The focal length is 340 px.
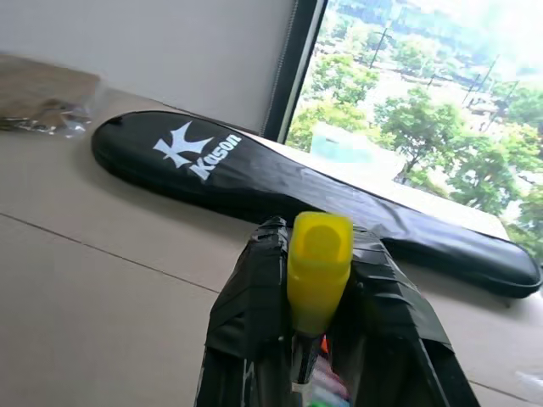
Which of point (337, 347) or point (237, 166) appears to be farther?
point (237, 166)

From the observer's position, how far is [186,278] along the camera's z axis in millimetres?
308

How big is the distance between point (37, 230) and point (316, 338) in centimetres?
33.2

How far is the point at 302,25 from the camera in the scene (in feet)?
2.285

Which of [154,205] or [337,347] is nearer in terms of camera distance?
[337,347]

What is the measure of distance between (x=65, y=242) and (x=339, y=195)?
32.3 centimetres

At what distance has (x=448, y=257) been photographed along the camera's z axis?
39.4 cm

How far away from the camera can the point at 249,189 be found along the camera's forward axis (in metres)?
0.394

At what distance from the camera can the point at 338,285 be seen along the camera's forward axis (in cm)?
6.3

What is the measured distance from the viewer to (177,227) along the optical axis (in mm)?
363

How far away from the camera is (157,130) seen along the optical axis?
18.48 inches

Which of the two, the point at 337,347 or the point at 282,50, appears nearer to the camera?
the point at 337,347

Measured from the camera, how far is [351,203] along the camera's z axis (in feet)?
1.421

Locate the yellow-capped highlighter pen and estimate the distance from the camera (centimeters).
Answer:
[318, 270], 6.1 centimeters

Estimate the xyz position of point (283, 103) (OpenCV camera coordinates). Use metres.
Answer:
(0.039, -0.229, 0.769)

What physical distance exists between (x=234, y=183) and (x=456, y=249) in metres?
0.285

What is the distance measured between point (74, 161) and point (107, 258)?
17.8 cm

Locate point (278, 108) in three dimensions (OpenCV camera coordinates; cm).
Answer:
(2.7, -21.7, 77.2)
